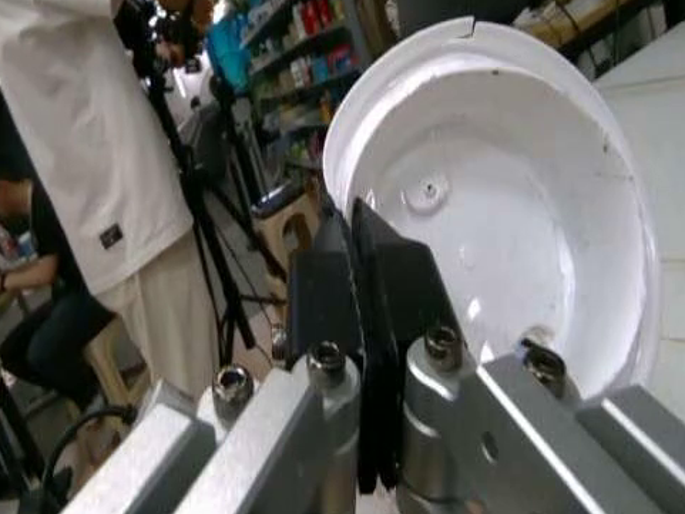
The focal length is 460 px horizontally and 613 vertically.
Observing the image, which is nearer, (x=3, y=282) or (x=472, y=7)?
(x=472, y=7)

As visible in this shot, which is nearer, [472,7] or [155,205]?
[155,205]

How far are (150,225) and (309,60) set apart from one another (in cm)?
210.6

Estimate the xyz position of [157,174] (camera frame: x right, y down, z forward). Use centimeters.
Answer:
(-43.5, -14.6, 104.5)

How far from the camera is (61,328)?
1990mm

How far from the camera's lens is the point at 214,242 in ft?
3.991

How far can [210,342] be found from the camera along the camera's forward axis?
112.4 centimetres

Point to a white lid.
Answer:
[496, 190]

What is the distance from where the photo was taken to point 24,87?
91.2 cm

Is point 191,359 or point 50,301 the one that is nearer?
point 191,359

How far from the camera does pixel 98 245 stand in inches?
40.18

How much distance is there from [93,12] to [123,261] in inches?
16.17

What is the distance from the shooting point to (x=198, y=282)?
1.113 m

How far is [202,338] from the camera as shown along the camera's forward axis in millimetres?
1103

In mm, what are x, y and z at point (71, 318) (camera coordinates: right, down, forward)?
(-1240, 211, 2013)

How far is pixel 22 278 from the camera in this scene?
6.751 feet

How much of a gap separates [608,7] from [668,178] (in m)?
1.148

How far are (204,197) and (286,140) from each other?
262.7cm
